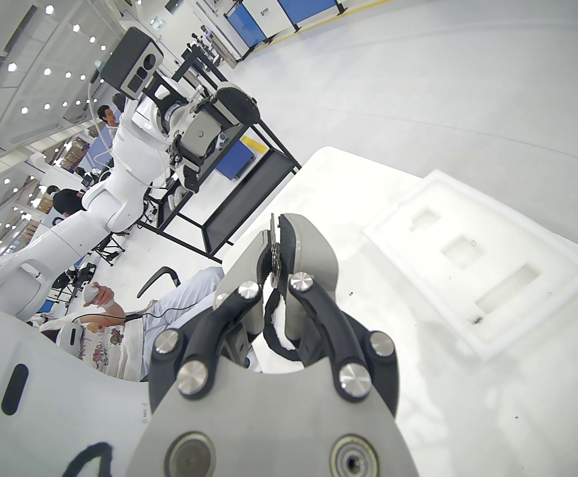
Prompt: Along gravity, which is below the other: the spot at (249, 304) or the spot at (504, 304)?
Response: the spot at (504, 304)

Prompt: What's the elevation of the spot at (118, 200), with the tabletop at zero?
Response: 401 mm

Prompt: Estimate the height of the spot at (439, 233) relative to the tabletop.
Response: 31 mm

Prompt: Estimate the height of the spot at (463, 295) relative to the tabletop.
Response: 33 mm

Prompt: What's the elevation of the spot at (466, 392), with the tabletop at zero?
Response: 0 mm

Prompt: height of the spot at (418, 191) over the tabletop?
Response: 39 mm

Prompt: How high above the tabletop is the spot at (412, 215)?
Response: 32 mm

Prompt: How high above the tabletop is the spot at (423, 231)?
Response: 31 mm

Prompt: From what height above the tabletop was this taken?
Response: 474 mm

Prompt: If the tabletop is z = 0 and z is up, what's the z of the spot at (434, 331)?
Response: 0 mm

